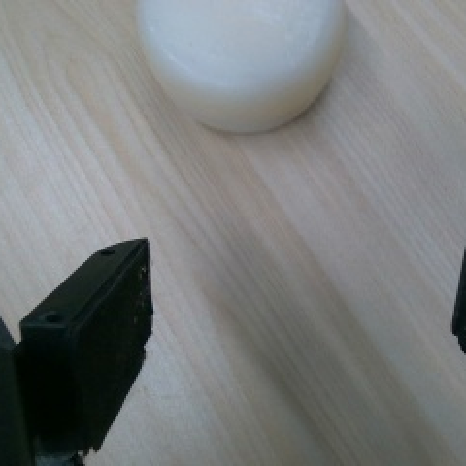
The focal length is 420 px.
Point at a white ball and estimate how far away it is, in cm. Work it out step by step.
Pixel: (239, 53)
Edge pixels: (150, 66), (332, 66)
Size in the image = 332 - 150 = 182 px
Physical size ≈ 5.6 cm
Distance from the camera = focal length × physical size / size in the image = 420 × 5.6 / 182 = 12.9 cm
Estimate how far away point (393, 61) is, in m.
0.158
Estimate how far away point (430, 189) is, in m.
0.153
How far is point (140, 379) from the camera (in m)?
0.149
